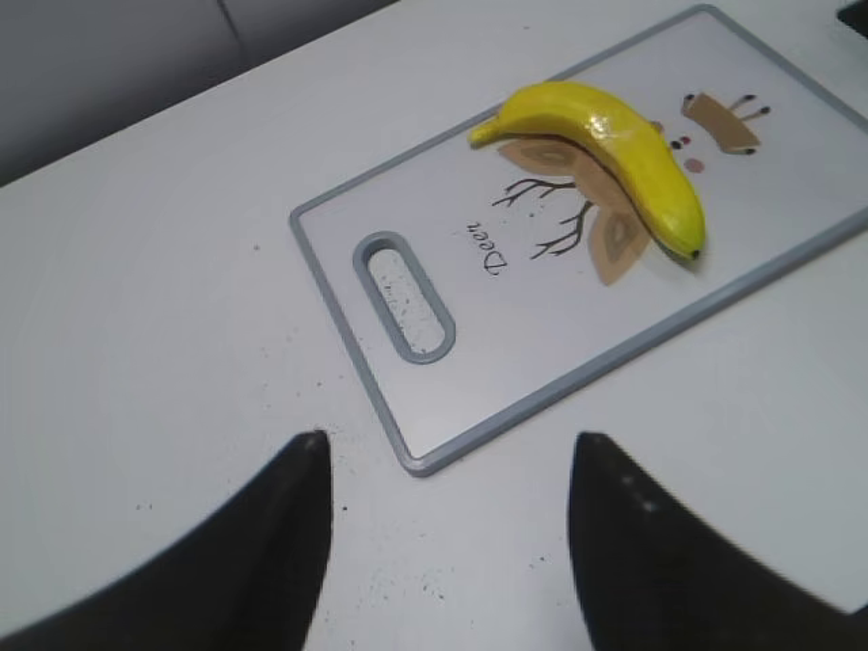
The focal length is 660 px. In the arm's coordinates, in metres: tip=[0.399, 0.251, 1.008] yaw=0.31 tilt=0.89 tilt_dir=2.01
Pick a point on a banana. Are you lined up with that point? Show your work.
Banana: at (574, 111)
Spot straight below the gripper: (516, 620)
Gap right in the picture ≈ 0.053 m
Gap up in the picture ≈ 0.298 m
Picture right, in the arm's axes = (cos(yaw), sin(yaw)) = (cos(0.31), sin(0.31)) = (0.952, 0.305)
Picture up, in the arm's axes = (-sin(yaw), cos(yaw)) = (-0.305, 0.952)
Move = gap right × picture right + gap up × picture up = 0.053 × (0.952, 0.305) + 0.298 × (-0.305, 0.952) = (-0.040, 0.300) m
Target = tip + move = (0.399, 0.251) + (-0.040, 0.300) = (0.359, 0.551) m
Length of the move = √((-0.040)² + 0.300²) = 0.303 m
Lined up (within 0.02 m)? 0.303 ≥ 0.02, so no
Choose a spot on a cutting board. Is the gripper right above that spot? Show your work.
Cutting board: at (492, 277)
Spot straight below the gripper: (516, 620)
Gap right in the picture ≈ -0.005 m
Gap up in the picture ≈ 0.197 m
Picture right, in the arm's axes = (cos(yaw), sin(yaw)) = (cos(0.31), sin(0.31)) = (0.952, 0.305)
Picture up, in the arm's axes = (-sin(yaw), cos(yaw)) = (-0.305, 0.952)
Move = gap right × picture right + gap up × picture up = -0.005 × (0.952, 0.305) + 0.197 × (-0.305, 0.952) = (-0.065, 0.186) m
Target = tip + move = (0.399, 0.251) + (-0.065, 0.186) = (0.334, 0.437) m
Length of the move = √((-0.065)² + 0.186²) = 0.197 m
Lined up (within 0.02 m)? 0.197 ≥ 0.02, so no
